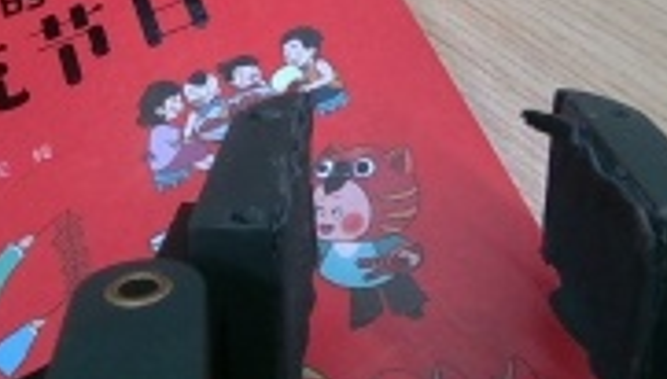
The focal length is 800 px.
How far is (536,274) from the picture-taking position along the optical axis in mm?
119

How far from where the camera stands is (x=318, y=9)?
146 mm

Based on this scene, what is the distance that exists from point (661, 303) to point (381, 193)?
6.2 cm

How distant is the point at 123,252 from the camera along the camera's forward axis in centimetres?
13.0

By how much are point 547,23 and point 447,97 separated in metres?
0.031

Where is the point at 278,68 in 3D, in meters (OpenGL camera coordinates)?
(-0.010, 0.022, -0.141)

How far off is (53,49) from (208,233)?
0.308 feet

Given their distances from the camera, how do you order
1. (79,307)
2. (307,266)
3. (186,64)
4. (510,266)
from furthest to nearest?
(186,64) > (510,266) > (307,266) > (79,307)

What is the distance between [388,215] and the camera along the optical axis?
12.7 cm

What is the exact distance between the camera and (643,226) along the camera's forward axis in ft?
0.233

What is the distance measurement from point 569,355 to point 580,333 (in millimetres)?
27

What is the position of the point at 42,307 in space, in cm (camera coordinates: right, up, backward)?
(-4.5, -1.8, -12.8)

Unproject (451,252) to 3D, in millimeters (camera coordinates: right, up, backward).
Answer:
(18, -9, -122)

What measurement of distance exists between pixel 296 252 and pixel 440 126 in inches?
2.26

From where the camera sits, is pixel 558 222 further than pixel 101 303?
Yes

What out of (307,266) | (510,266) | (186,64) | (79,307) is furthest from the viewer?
(186,64)

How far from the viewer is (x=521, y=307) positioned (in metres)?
0.117

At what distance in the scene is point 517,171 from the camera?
138 mm

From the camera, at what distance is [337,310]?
0.121 m

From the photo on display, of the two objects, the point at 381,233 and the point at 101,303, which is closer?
the point at 101,303

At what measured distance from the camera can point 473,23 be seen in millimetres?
153

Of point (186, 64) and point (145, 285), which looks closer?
point (145, 285)

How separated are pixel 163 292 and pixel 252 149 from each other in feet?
0.069
